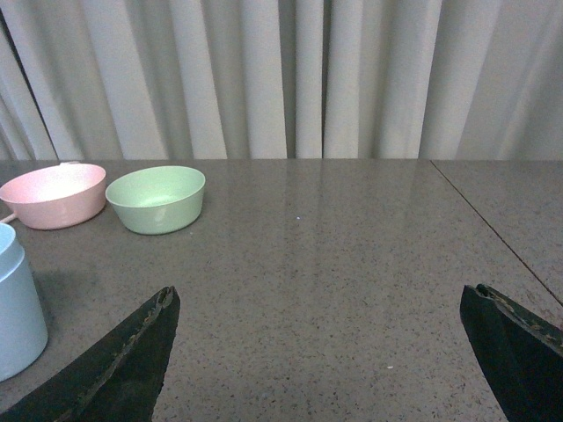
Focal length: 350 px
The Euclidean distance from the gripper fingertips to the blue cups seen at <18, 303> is 0.236 metres.
